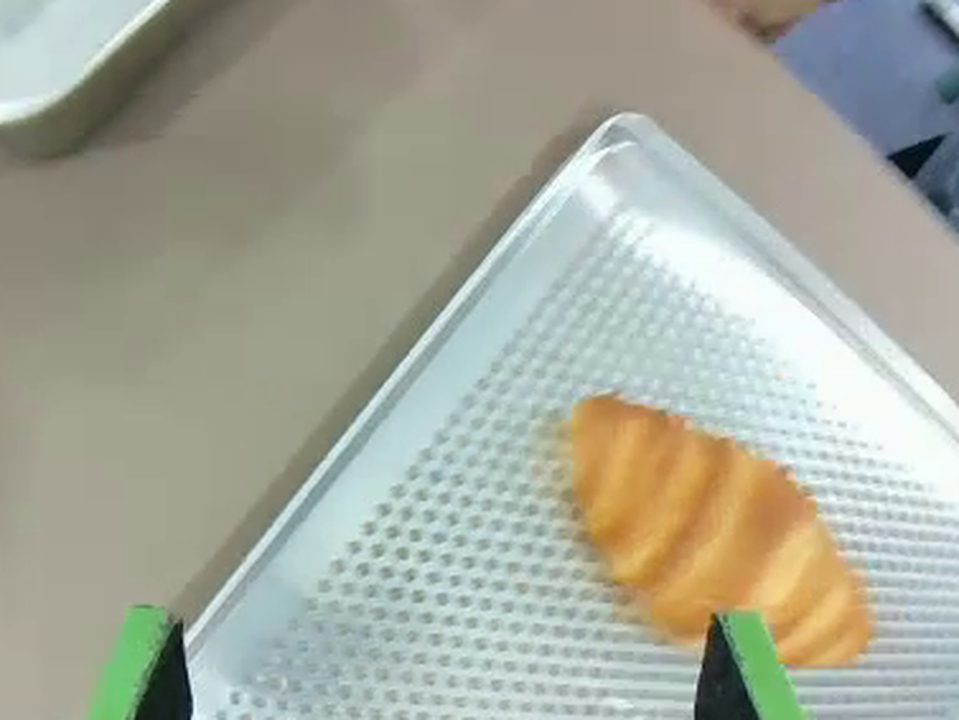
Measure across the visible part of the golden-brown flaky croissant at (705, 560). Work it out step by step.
Real span ≈ 7.1 cm
Endpoints: (671, 638), (755, 450)
Span in pixels = √((755 − 671)² + (638 − 450)²) = 206 px
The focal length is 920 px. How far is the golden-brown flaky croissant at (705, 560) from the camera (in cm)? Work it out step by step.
Depth = focal length × real span ÷ span in pixels = 920 × 7.1 ÷ 206 = 31.7 cm
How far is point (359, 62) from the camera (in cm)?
34.2
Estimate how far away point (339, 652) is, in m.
0.303
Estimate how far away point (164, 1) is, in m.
0.271
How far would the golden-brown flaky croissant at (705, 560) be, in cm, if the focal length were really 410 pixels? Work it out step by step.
Depth = focal length × real span ÷ span in pixels = 410 × 7.1 ÷ 206 = 14.1 cm
